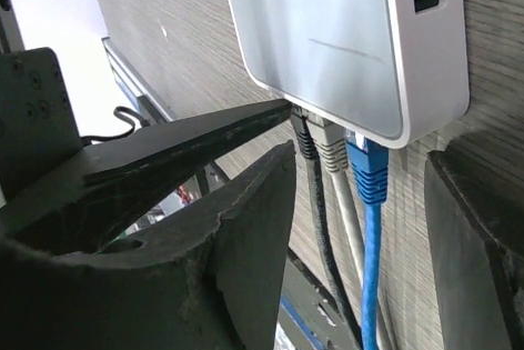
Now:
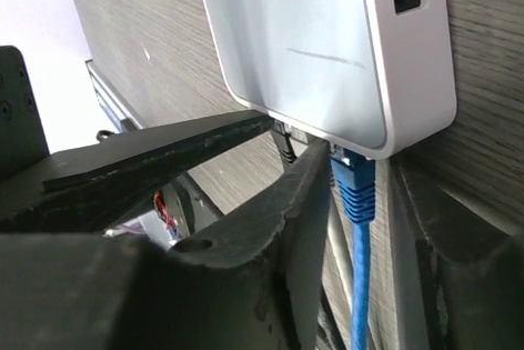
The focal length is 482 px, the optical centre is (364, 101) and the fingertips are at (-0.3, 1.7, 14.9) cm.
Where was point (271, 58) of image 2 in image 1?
[292, 47]
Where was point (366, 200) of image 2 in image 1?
[379, 183]
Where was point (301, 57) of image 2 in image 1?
[321, 47]
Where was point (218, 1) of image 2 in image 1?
out of view
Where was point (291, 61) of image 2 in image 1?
[311, 51]
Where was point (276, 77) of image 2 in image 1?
[296, 64]
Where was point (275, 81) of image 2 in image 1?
[295, 68]
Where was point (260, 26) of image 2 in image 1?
[281, 16]
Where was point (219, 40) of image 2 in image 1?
[239, 22]
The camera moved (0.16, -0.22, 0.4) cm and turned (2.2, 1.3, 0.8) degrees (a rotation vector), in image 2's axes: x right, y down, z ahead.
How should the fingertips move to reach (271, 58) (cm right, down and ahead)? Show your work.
Match in image 1: (292, 47)
Lens distortion: small
With the camera's turn undone = (292, 47) rotated by (-2.2, -1.3, -0.8) degrees = (280, 67)
Parallax in x = 280 - 271 = 9 px, too small to triangulate
Depth by eye ≈ 14.9 cm
Right of the camera = (x - centre x) · depth / focal length = (271 - 364) · 14.9 / 482 = -2.9 cm
Down from the camera = (y - centre y) · depth / focal length = (58 - 101) · 14.9 / 482 = -1.3 cm
From the fingertips = (right, down, depth) - fingertips = (-2.9, -1.3, 14.9) - (-0.3, 1.7, 14.9) = (-2.6, -3.0, 0.0) cm
If I closed now, would that point be between the fingertips? no
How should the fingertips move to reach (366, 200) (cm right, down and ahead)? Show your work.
Match in image 1: (379, 183)
Lens distortion: small
With the camera's turn undone = (379, 183) rotated by (-2.2, -1.3, -0.8) degrees = (369, 202)
Parallax in x = 369 - 366 = 3 px, too small to triangulate
Depth by eye ≈ 14.9 cm
Right of the camera = (x - centre x) · depth / focal length = (366 - 364) · 14.9 / 482 = 0.1 cm
Down from the camera = (y - centre y) · depth / focal length = (200 - 101) · 14.9 / 482 = 3.1 cm
From the fingertips = (right, down, depth) - fingertips = (0.1, 3.1, 14.9) - (-0.3, 1.7, 14.9) = (0.4, 1.4, 0.0) cm
If I closed now, would that point be between the fingertips? yes
